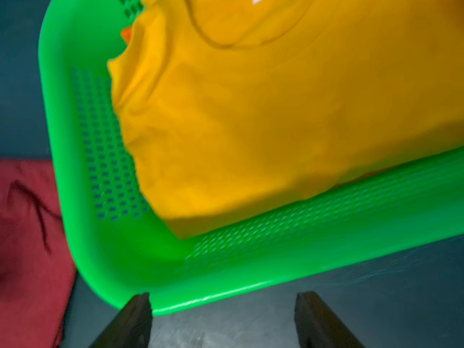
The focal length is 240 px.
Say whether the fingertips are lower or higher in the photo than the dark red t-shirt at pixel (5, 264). Lower.
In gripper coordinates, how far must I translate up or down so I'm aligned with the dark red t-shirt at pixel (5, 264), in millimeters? Down by 131 mm.
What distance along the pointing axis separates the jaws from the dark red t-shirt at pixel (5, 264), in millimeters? Around 155 mm.
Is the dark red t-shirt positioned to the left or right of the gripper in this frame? Left.
